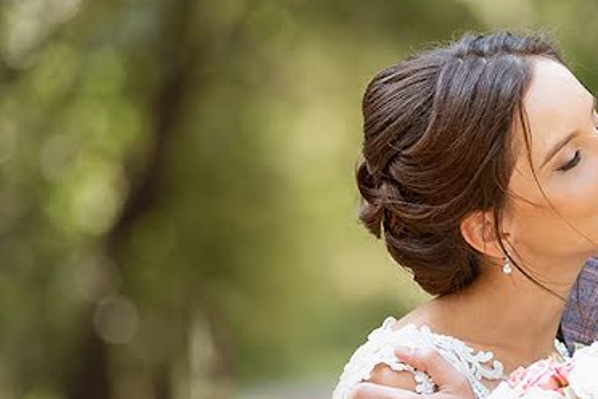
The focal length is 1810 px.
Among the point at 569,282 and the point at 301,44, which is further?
the point at 301,44

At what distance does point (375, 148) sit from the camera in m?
3.60

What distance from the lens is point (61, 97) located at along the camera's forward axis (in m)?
13.7

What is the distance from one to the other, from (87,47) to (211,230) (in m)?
14.0

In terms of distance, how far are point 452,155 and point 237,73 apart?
64.4 ft

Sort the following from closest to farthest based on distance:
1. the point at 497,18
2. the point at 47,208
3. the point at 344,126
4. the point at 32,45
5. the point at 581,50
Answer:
the point at 581,50
the point at 32,45
the point at 47,208
the point at 497,18
the point at 344,126

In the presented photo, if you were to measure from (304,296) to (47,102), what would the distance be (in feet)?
53.3

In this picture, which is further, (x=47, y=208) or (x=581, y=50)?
(x=47, y=208)

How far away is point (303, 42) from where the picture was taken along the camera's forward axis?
74.6ft

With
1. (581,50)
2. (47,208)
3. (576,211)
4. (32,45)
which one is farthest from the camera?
(47,208)

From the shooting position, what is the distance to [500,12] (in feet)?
83.3

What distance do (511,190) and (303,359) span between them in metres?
64.3

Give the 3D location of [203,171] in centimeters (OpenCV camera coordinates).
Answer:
(-128, -37, 2448)

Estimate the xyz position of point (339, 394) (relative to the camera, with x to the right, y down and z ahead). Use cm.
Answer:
(8, 39, 363)

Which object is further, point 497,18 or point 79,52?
point 497,18

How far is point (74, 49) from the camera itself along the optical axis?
12.4m

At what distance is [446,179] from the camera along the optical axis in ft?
11.4

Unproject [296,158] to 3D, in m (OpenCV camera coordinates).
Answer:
(-0.04, -0.71, 31.68)

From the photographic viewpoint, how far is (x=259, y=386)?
58.4m

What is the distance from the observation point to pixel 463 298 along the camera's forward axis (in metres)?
3.65

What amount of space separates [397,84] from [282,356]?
125 feet

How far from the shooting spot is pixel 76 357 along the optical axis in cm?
2243

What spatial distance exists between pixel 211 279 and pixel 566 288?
2113 centimetres
